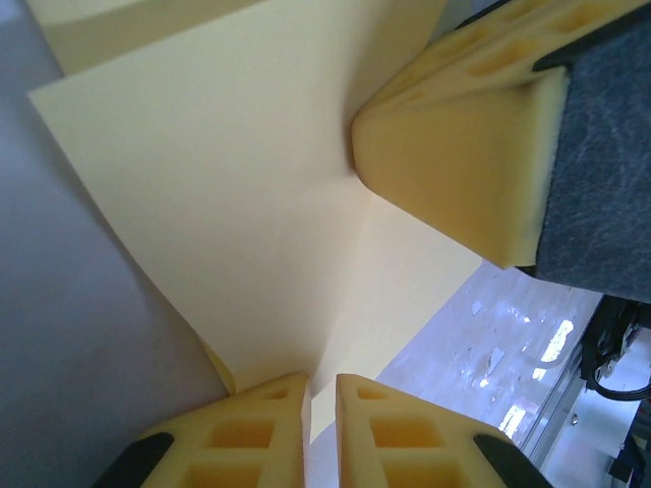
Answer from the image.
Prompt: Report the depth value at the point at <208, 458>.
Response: About 5.9 centimetres.

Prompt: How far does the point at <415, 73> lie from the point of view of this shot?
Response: About 8.4 centimetres.

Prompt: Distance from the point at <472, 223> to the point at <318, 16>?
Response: About 4.7 centimetres.

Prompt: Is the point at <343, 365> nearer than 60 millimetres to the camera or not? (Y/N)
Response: N.

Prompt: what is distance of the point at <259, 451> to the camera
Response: About 6.0 centimetres.

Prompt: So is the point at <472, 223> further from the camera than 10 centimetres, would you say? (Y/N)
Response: N.

